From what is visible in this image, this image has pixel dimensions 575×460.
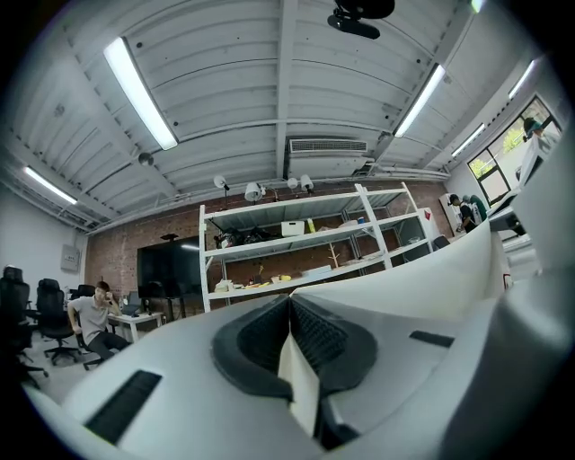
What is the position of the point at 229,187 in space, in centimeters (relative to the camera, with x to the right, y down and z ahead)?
(-95.5, -68.7, 206.6)

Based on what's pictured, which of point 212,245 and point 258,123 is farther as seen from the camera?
point 212,245

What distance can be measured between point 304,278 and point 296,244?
58.5 centimetres

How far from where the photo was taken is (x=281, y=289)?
1.770 m

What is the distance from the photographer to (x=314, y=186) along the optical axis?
235.3cm

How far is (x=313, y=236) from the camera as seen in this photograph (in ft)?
4.468

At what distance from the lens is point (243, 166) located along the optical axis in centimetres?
207.3

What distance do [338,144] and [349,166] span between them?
54.7cm

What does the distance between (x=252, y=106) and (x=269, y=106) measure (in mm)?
197

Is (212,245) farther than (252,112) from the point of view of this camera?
Yes

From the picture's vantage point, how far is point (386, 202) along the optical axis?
209.9 centimetres

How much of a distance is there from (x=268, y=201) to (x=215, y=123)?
1345 millimetres

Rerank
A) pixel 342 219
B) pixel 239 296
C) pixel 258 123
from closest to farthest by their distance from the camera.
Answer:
pixel 258 123 → pixel 239 296 → pixel 342 219

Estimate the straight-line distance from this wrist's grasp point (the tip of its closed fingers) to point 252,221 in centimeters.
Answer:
174.9

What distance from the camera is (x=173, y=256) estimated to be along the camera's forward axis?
4.476ft

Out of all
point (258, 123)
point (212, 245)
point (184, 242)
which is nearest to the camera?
point (258, 123)

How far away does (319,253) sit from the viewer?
1.968m

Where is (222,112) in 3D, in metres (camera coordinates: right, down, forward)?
(-0.752, -1.338, 1.179)

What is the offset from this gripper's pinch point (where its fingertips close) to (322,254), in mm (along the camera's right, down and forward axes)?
(512, 326, 1858)

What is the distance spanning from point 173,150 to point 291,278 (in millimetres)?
2436

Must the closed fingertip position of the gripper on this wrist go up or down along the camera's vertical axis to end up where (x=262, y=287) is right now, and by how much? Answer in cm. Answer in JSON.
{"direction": "down", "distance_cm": 47.2}

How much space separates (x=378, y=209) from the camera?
2.296 m

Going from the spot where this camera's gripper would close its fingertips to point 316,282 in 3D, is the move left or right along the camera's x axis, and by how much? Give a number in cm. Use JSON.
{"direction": "right", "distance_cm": 39.9}

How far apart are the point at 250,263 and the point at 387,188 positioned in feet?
10.200

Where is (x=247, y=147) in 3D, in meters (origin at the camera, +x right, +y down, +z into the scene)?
(-0.585, -1.180, 1.748)

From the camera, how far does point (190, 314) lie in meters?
1.526

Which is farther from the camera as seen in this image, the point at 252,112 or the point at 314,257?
the point at 314,257
